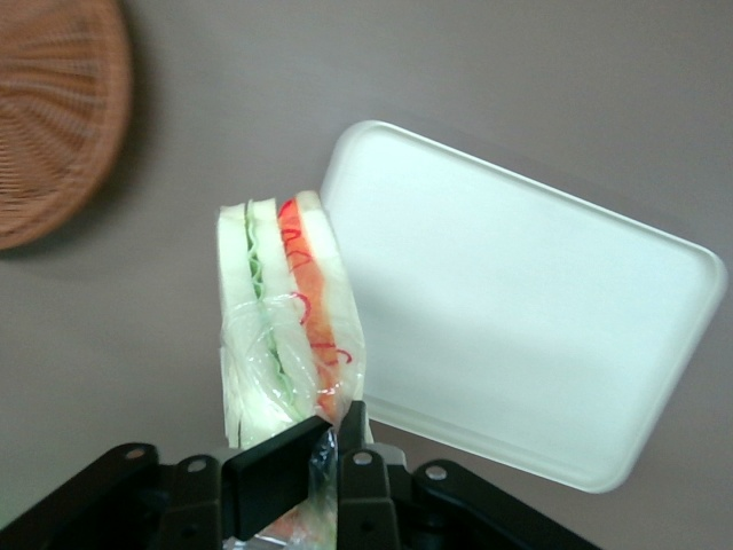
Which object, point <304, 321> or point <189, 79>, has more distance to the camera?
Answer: point <189, 79>
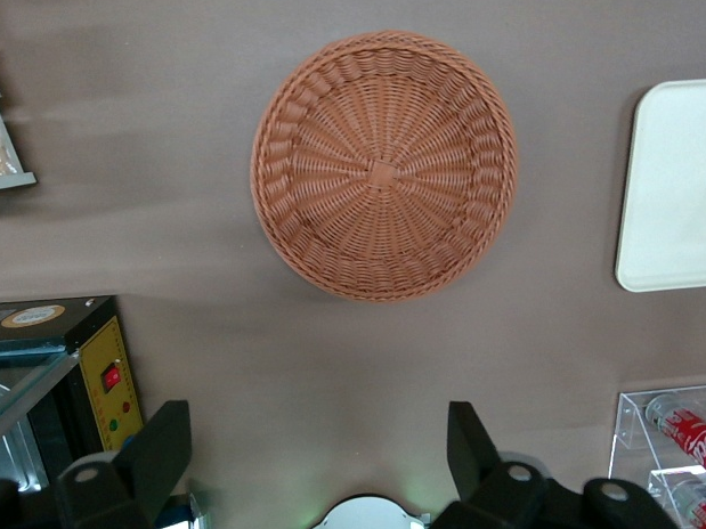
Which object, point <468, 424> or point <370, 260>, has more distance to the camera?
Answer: point <370, 260>
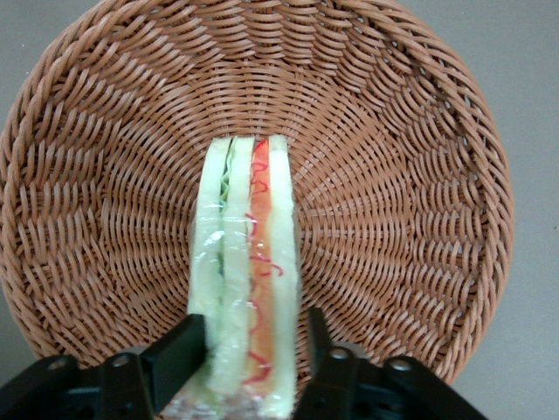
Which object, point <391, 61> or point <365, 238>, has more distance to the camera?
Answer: point <365, 238>
